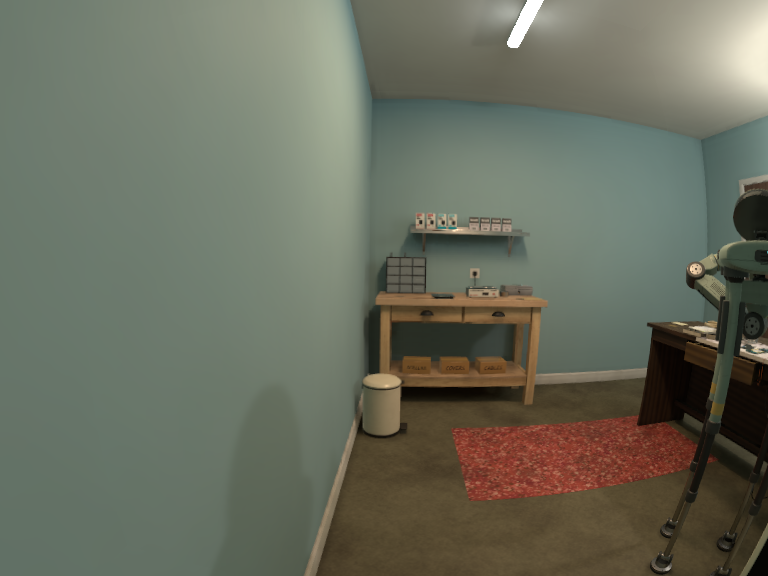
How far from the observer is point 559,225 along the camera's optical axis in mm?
3169

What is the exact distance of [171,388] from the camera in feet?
1.451

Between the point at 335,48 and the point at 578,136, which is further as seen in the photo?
the point at 578,136

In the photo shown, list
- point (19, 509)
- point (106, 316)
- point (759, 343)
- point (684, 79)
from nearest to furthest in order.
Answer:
1. point (19, 509)
2. point (106, 316)
3. point (759, 343)
4. point (684, 79)

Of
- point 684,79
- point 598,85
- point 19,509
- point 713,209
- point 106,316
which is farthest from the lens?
point 713,209

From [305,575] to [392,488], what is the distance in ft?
2.605

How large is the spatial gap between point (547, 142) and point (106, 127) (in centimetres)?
353.8

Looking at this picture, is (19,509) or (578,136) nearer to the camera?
(19,509)

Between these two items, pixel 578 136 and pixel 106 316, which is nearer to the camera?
pixel 106 316

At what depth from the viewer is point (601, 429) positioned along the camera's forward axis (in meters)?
2.234

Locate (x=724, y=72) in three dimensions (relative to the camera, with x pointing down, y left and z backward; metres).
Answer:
(-1.556, -2.458, -1.633)

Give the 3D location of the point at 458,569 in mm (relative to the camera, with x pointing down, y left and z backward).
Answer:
(1064, -282, -1145)

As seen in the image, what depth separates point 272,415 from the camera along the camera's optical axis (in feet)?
2.777

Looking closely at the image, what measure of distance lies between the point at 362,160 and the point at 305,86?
1.588 metres

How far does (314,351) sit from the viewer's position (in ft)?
4.239

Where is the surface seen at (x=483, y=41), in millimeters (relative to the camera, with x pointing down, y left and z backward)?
(-1617, -653, -2075)

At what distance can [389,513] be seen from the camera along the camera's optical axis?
1527mm

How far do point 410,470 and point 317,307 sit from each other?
116.0cm

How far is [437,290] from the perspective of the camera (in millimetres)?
3278

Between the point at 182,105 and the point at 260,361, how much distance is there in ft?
1.770

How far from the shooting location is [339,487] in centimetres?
169.3

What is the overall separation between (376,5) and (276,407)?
209.2 cm

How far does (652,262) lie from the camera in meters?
3.136
